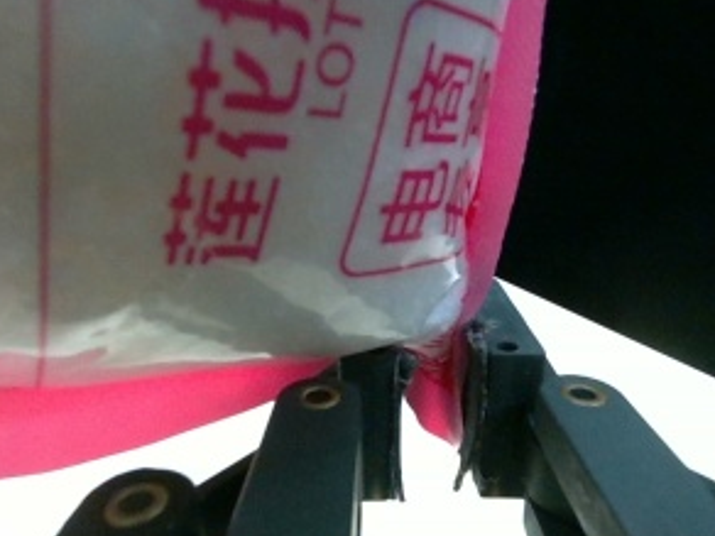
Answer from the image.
Query: Please report the distance between the lens and the pouch at column 162, row 165. Roughly is fine. It may not be in the frame, in which case answer "missing".
Result: The depth is 5 cm.
Query: What's the range from the camera to pixel column 378, row 385? Roughly is fine.
Result: About 8 cm.
Query: Checking: how far is pixel column 451, row 81 from my camera right now? Roughly is fine.
Result: Its depth is about 6 cm.
